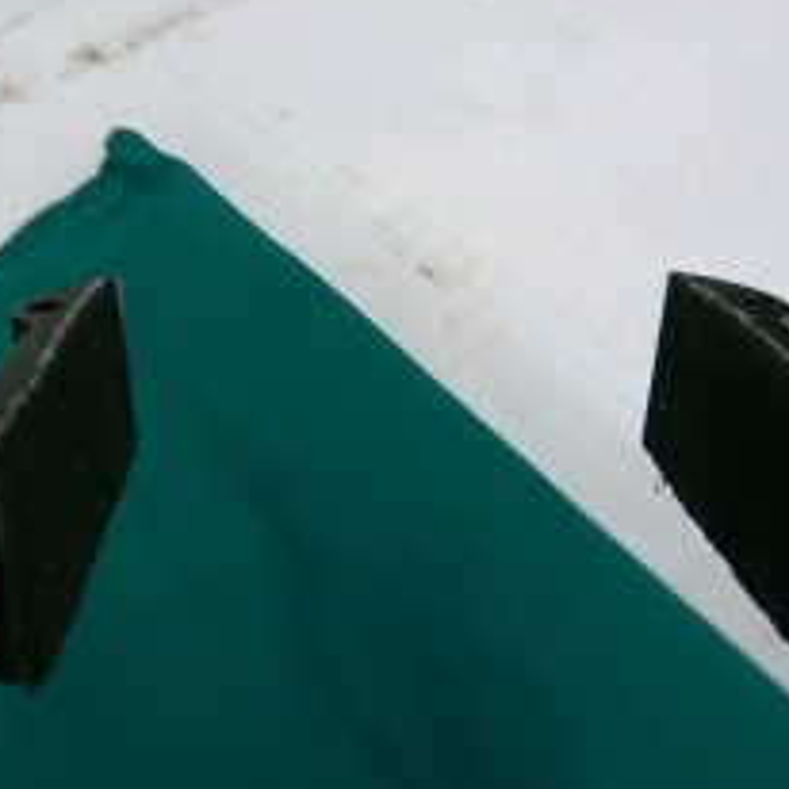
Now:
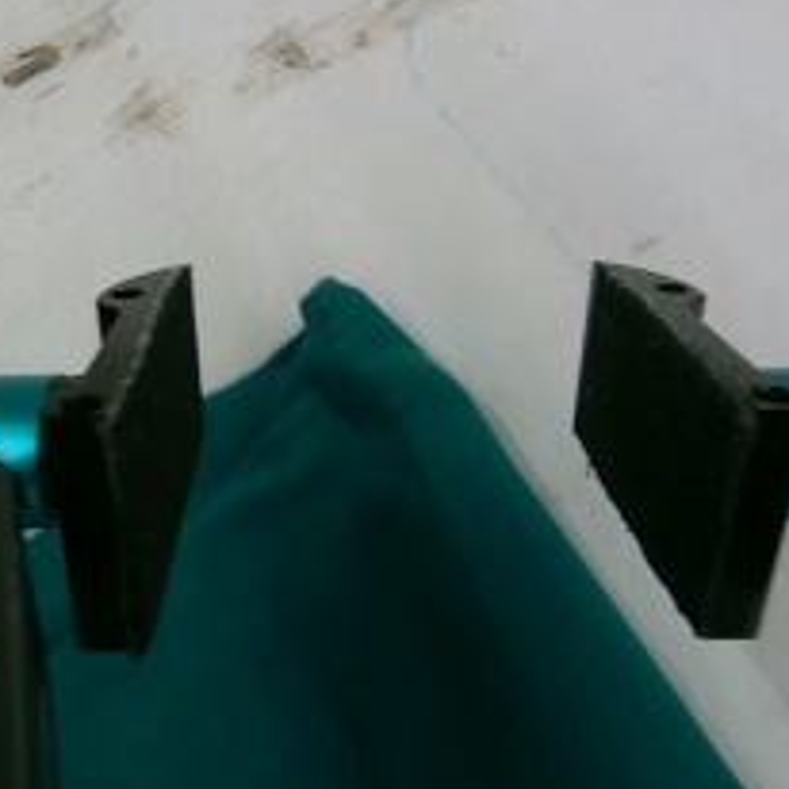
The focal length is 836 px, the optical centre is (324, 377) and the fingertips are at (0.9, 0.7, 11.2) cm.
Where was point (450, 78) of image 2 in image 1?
[185, 58]
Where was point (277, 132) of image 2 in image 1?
[89, 93]
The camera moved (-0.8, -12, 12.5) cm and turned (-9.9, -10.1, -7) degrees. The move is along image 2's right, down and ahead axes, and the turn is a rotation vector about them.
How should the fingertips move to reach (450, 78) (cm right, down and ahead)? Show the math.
In image 1: (185, 58)
Lens distortion: small
Corrected for the turn = (185, 58) rotated by (9.9, 10.1, 7) degrees = (380, -124)
Disparity in y = -124 - 78 = -202 px
Pixels from centre = -124 - 377 = -501 px
Depth = (focal length · move down - pixels from centre · move ahead) / disparity = (836 · (-12) - (-501) · 12.5) / (-202) = (-10032 - (-6262.5)) / (-202) = -3769.5 / (-202) = 18.7 cm
Right of the camera = (x - centre x) · depth / focal length = (450 - 324) · 18.7 / 836 = 2.8 cm
Down from the camera = (y - centre y) · depth / focal length = (78 - 377) · 18.7 / 836 = -6.7 cm
Offset = (right, down, depth) - fingertips = (2.8, -6.7, 18.7) - (0.9, 0.7, 11.2) = (1.9, -7.4, 7.5) cm
Between the fingers? no
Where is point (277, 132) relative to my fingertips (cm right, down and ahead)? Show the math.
In image 1: (89, 93)
Lens distortion: small
Corrected for the turn = (89, 93) rotated by (9.9, 10.1, 7) degrees = (276, -88)
Disparity in y = -88 - 132 = -220 px
Pixels from centre = -88 - 377 = -465 px
Depth = (focal length · move down - pixels from centre · move ahead) / disparity = (836 · (-12) - (-465) · 12.5) / (-220) = (-10032 - (-5812.5)) / (-220) = -4219.5 / (-220) = 19.2 cm
Right of the camera = (x - centre x) · depth / focal length = (277 - 324) · 19.2 / 836 = -1.1 cm
Down from the camera = (y - centre y) · depth / focal length = (132 - 377) · 19.2 / 836 = -5.6 cm
Offset = (right, down, depth) - fingertips = (-1.1, -5.6, 19.2) - (0.9, 0.7, 11.2) = (-2.0, -6.3, 8.0) cm
Between the fingers? no
